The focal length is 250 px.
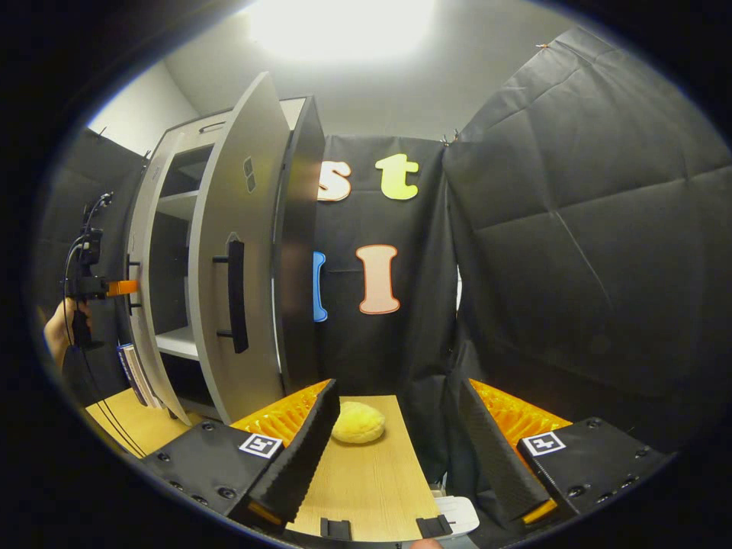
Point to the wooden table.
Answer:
[367, 487]

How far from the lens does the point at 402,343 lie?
377mm

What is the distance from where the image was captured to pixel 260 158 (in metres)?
0.131

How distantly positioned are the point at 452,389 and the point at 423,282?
0.201 metres

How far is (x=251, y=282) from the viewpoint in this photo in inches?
5.43

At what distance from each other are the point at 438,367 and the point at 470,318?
0.115 m

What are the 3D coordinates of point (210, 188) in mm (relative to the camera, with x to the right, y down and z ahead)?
(-67, -41, 83)

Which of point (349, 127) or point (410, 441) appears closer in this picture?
point (410, 441)

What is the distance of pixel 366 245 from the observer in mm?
376

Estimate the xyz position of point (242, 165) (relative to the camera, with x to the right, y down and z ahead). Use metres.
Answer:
(-0.069, -0.067, 0.109)

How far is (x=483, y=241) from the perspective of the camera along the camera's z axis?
268 mm

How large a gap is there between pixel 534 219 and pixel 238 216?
0.738ft

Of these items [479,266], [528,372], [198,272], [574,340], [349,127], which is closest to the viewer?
[198,272]

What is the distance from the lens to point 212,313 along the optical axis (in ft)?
0.297

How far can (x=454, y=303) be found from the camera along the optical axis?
0.363m

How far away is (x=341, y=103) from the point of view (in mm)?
410

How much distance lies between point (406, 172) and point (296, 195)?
0.833ft

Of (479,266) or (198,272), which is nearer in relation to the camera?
(198,272)
